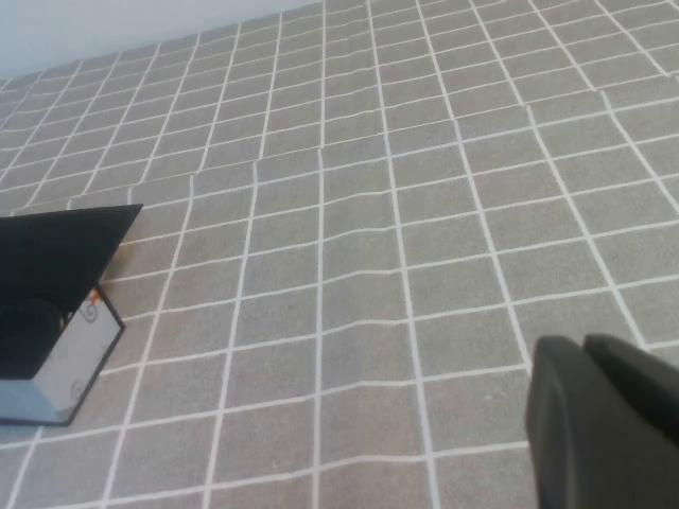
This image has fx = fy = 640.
1. Taking 730 millimetres as the threshold, is the case at (x=58, y=309) beyond it from the camera?
Nope.
2. What's the depth to the spot at pixel (x=512, y=16)? Use millimetres. Roughly is fine.
Roughly 598 millimetres.
3. How long would a straight line from the spot at pixel (x=438, y=291) to the spot at pixel (x=174, y=376) be? Use millimetres. Roughly is fine.
Roughly 146 millimetres.
4. How far does the spot at pixel (x=174, y=376) lie from the point of view of this shot? Use millimetres. Roughly is fine.
Roughly 334 millimetres.
5. What's the camera's distance to the spot at pixel (x=109, y=461)? Use millimetres. Roughly is fine.
Roughly 301 millimetres.
6. Need to know the nearer one: the spot at pixel (x=301, y=331) or the spot at pixel (x=355, y=459).
The spot at pixel (x=355, y=459).
